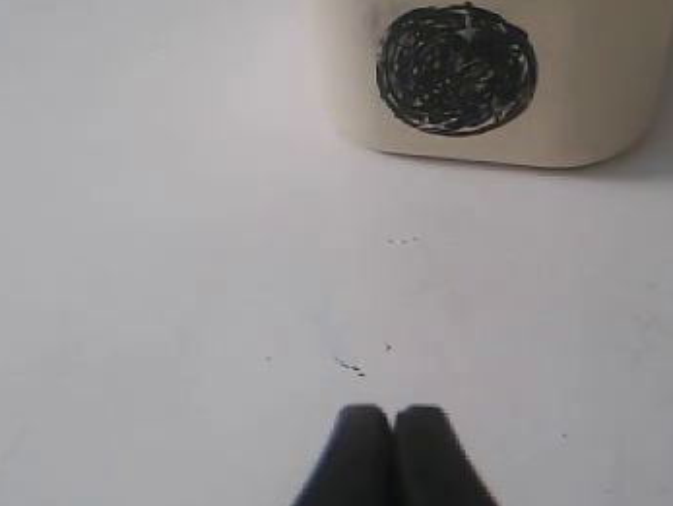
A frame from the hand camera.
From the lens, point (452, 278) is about 36.8 cm away.
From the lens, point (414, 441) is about 10.6 cm away.
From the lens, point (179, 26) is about 55.2 cm away.
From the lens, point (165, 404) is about 33.0 cm away.
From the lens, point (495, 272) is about 36.9 cm away.
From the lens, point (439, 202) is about 40.6 cm away.
